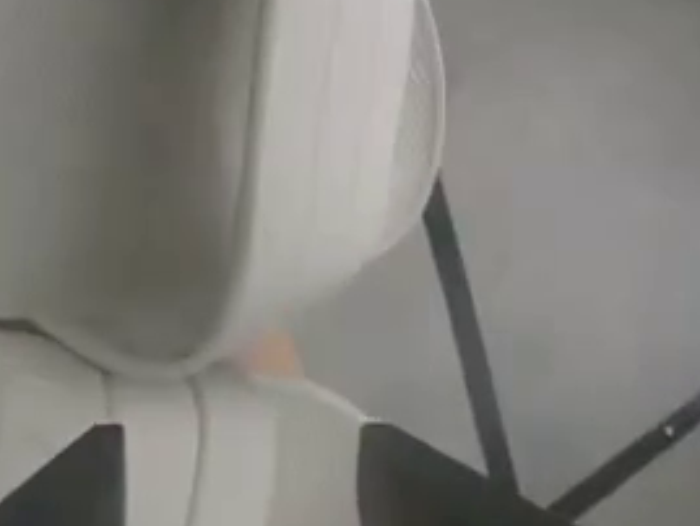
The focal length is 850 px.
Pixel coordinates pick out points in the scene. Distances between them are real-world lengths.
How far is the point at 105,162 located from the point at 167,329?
3.2 centimetres

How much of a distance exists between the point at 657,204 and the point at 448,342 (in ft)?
2.420

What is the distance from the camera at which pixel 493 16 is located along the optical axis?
1784 millimetres

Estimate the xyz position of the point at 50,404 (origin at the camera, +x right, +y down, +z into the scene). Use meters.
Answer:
(-0.050, 0.024, 0.136)

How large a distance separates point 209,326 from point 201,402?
0.021 meters

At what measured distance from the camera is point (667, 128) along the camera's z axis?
2.163m

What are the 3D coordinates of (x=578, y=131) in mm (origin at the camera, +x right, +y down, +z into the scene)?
(474, -277, 1955)

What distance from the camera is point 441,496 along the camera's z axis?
0.282 ft

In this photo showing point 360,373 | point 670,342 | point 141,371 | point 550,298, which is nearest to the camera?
point 141,371

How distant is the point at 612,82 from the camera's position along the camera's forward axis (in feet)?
6.672

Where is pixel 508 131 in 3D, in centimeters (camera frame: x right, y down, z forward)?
(30.7, -26.2, 181.3)

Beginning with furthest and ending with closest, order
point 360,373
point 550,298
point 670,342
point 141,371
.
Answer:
point 670,342
point 550,298
point 360,373
point 141,371

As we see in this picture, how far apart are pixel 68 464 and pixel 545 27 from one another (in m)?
1.918

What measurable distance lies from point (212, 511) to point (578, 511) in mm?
1908

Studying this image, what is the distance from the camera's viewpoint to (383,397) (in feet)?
5.161

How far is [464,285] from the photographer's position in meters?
1.725

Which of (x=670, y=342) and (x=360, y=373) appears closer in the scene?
(x=360, y=373)

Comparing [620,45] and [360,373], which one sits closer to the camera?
[360,373]

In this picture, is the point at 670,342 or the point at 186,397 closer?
the point at 186,397

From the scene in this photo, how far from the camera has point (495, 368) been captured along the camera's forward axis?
1774 mm

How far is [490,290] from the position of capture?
1.768 m

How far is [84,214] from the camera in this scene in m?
0.149

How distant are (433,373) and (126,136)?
154.0cm
